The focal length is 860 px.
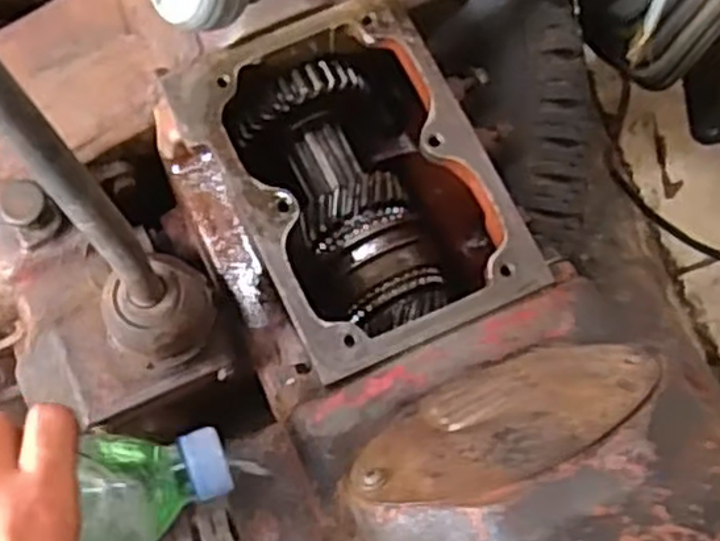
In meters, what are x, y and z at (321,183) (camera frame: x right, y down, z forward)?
(-0.025, -0.053, 0.543)

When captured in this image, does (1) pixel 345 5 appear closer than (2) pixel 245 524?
No

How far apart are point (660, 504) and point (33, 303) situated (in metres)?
0.377

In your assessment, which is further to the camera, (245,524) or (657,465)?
(245,524)

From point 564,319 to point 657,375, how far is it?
75mm

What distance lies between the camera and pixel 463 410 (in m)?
0.433

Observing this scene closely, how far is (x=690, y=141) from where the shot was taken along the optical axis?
0.791 meters

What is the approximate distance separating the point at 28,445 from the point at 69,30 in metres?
0.307

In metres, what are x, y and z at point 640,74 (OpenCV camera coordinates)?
(0.206, -0.144, 0.677)

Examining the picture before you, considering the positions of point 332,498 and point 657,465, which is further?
point 332,498

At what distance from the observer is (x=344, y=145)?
0.556 m

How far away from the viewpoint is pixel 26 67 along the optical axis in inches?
21.38

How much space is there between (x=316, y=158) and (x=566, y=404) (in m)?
0.226

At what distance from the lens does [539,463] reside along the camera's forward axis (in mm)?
383

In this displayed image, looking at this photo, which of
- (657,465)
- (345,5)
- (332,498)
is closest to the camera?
(657,465)

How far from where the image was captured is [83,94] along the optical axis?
1.781ft

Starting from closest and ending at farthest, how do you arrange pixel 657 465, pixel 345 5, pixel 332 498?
pixel 657 465 < pixel 332 498 < pixel 345 5

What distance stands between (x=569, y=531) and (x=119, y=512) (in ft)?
0.655

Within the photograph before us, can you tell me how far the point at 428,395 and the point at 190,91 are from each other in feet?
0.719

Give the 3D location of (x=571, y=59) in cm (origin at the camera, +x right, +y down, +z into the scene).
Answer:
(14.2, -14.1, 61.5)

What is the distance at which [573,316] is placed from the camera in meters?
0.484

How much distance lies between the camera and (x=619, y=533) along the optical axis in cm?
35.4

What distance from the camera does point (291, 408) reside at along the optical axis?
465 mm
